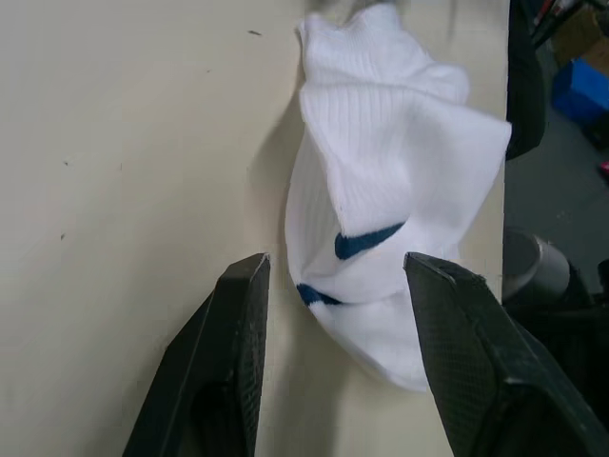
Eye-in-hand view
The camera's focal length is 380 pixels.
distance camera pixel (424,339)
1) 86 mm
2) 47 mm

1) 86 mm

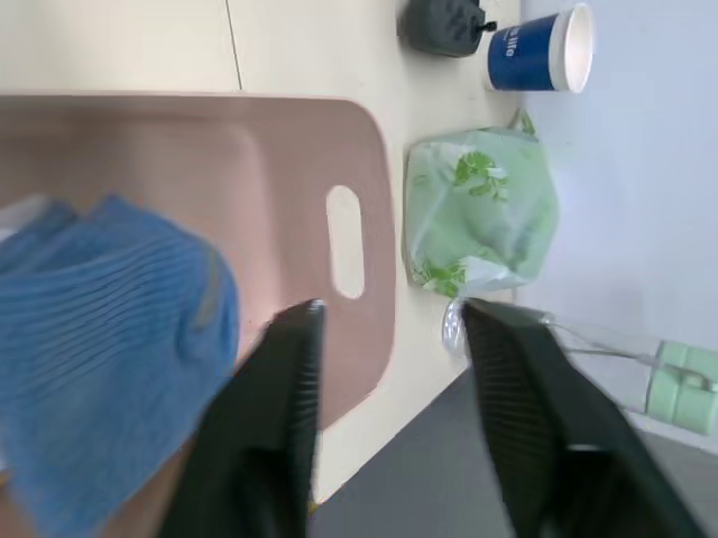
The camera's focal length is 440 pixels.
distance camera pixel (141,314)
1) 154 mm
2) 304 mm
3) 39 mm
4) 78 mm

1) 154 mm

